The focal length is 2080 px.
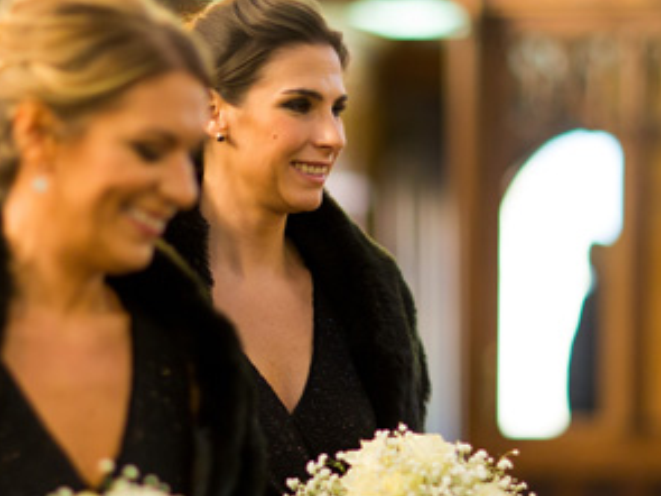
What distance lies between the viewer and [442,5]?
9185mm

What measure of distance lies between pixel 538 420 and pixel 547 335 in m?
0.36

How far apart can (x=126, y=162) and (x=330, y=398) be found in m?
0.98

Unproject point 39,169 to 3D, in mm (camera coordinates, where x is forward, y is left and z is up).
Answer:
(1885, 264, 71)

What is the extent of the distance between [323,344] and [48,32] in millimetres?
1022

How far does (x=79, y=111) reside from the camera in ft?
6.05

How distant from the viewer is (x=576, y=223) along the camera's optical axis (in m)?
8.70

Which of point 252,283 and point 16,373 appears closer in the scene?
point 16,373

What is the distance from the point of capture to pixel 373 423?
281cm

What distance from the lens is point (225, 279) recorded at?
2.77 m

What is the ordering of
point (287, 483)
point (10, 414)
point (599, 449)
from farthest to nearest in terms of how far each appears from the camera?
point (599, 449)
point (287, 483)
point (10, 414)

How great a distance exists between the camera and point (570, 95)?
28.5ft

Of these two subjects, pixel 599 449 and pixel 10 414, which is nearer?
pixel 10 414

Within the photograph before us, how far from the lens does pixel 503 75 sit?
343 inches

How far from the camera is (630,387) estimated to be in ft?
28.4

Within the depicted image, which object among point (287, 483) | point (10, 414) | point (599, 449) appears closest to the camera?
point (10, 414)

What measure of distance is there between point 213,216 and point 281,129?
17cm

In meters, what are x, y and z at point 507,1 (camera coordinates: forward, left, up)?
(8.65, -0.73, 1.02)

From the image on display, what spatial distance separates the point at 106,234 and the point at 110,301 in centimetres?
19

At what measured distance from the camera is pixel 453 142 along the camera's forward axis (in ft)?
28.6

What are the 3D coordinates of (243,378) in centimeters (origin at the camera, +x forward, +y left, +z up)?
(208, 9, -13)

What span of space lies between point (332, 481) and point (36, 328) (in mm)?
712
